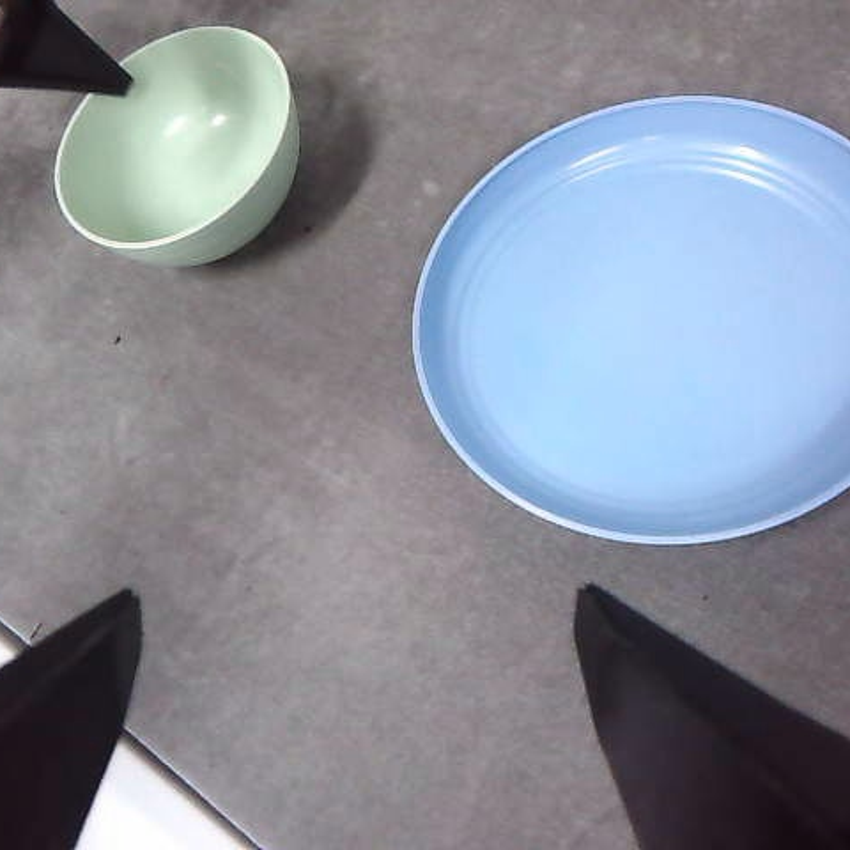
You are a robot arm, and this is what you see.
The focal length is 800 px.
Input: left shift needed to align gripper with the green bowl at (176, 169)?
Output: Yes.
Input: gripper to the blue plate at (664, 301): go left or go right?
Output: Right.
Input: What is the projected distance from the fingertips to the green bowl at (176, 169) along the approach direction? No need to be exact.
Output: 0.38 meters.
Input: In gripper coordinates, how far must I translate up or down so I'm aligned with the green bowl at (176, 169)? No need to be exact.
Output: 0.04 meters up.
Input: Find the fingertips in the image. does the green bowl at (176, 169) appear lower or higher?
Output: Higher.
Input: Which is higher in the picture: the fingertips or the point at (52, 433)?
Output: The point at (52, 433).
